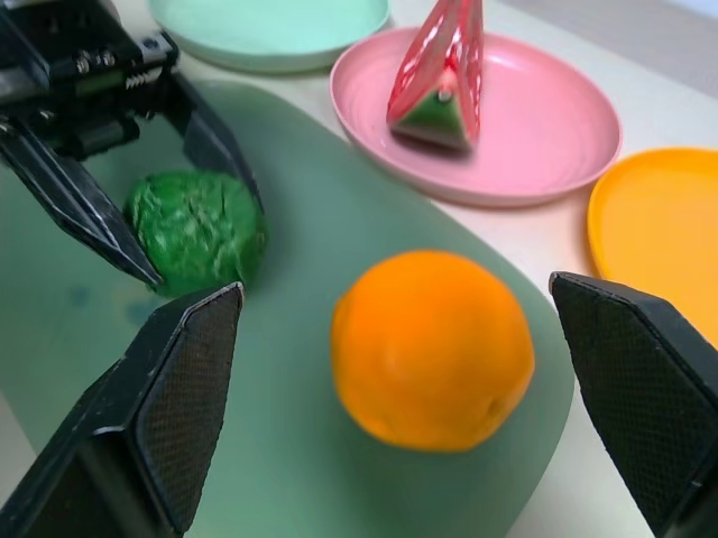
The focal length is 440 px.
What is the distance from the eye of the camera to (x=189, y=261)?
16.7 centimetres

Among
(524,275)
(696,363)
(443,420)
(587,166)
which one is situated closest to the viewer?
(696,363)

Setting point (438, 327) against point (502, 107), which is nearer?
point (438, 327)

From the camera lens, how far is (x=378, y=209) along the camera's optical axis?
253 millimetres

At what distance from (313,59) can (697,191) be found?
0.275m

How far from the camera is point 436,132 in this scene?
24.7cm

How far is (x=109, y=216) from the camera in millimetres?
156

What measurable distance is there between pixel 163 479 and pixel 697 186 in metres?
0.351

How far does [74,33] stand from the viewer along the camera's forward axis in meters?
0.153

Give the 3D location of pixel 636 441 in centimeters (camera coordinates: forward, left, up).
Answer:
(7.2, -4.7, -2.8)

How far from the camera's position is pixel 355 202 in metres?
0.254

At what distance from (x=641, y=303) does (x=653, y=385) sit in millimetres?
14

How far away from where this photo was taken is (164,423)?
0.204 feet

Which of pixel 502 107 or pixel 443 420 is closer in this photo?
pixel 443 420

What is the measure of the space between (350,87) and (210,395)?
28.4 centimetres

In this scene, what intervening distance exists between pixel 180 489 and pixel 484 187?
243 mm

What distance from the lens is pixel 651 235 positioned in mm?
257

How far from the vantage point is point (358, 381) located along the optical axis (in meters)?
0.138

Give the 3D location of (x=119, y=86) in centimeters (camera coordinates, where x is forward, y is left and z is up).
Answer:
(17.0, 9.1, 7.1)

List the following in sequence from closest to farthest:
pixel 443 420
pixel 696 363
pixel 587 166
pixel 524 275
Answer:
pixel 696 363 < pixel 443 420 < pixel 524 275 < pixel 587 166

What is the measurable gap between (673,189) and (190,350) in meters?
0.324

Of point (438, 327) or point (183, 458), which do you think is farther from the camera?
point (438, 327)

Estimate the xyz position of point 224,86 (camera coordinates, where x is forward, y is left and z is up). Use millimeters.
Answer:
(310, 91, 128)
